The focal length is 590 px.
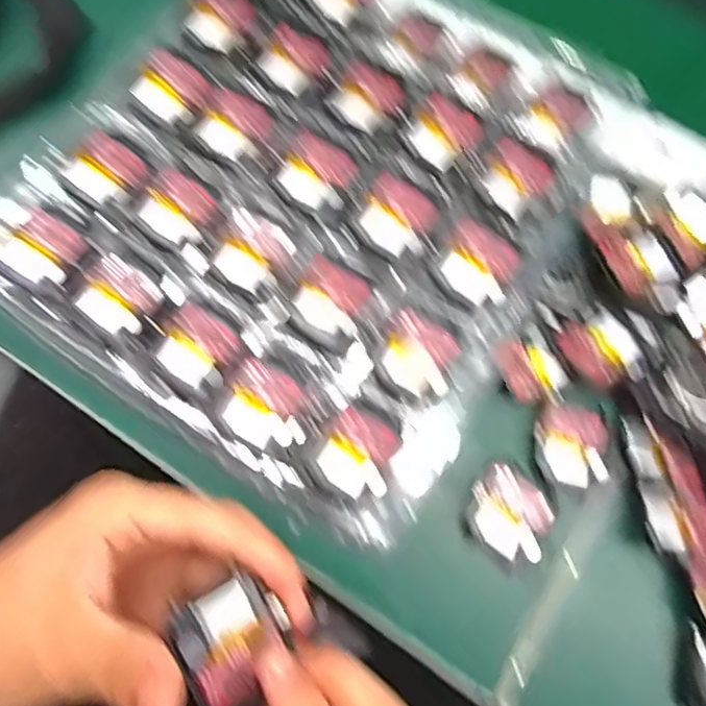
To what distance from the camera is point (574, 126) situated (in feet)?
1.117

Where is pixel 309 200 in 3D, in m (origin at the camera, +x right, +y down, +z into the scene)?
(-0.024, -0.084, 0.311)

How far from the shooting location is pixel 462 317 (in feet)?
1.002

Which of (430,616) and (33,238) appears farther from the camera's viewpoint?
(430,616)

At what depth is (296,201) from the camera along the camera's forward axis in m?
0.311

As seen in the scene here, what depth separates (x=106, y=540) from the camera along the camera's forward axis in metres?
0.233

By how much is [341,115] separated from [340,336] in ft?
0.424

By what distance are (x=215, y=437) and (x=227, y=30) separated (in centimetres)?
23.4

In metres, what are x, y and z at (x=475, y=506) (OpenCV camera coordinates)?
(0.063, 0.077, 0.325)

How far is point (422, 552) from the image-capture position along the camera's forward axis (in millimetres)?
341

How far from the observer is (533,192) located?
318 mm

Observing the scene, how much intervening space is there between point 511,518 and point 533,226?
15.4 cm

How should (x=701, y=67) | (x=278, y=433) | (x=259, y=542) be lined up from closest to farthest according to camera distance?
(x=259, y=542)
(x=278, y=433)
(x=701, y=67)

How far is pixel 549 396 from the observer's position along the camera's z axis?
0.335 metres

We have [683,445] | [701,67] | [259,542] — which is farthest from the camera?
[701,67]

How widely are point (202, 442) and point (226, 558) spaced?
0.090m

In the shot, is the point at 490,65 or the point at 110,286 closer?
the point at 110,286

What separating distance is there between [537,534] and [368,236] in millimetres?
179

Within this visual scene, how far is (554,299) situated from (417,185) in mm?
102

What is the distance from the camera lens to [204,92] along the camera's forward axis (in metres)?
0.312

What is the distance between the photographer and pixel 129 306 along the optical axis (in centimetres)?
29.6

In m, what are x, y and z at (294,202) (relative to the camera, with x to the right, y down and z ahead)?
(-0.032, -0.083, 0.311)

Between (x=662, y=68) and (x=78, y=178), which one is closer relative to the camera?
(x=78, y=178)
